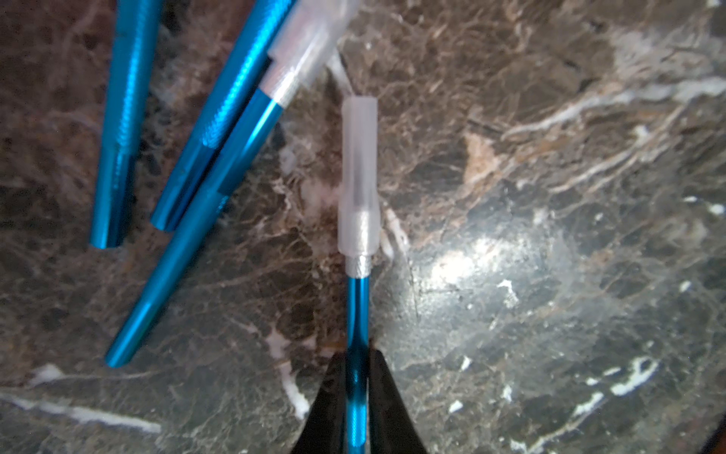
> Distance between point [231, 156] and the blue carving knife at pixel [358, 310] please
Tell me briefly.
Around 0.058 metres, point to point.
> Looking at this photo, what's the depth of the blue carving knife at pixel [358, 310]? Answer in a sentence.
I'd say 0.084 metres.
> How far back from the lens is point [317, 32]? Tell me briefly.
Around 0.062 metres.
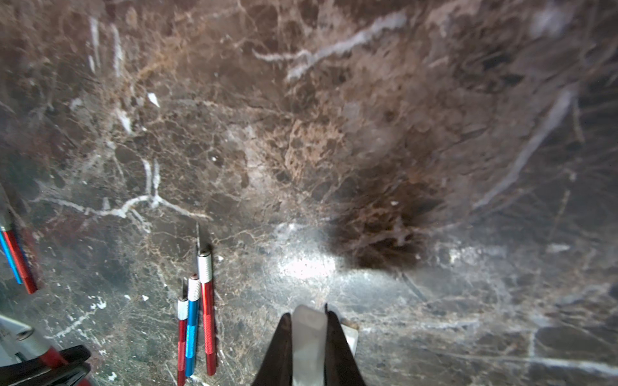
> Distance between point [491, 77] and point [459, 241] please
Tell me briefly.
Around 0.057 metres, point to point.
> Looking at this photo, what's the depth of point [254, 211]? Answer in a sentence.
I'd say 0.122 metres.
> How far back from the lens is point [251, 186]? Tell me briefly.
Around 0.118 metres.
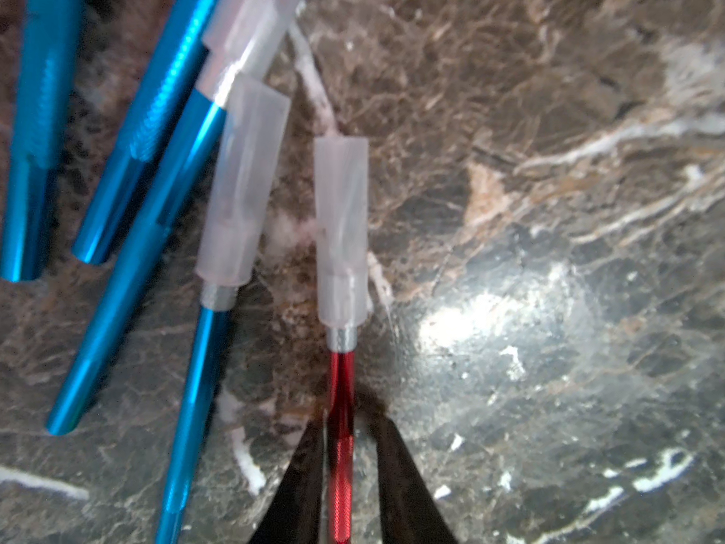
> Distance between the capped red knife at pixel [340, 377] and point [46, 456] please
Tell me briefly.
Around 0.096 metres, point to point.
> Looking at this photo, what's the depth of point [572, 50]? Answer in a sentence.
I'd say 0.071 metres.
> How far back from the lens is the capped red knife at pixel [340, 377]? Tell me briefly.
Around 0.088 metres.
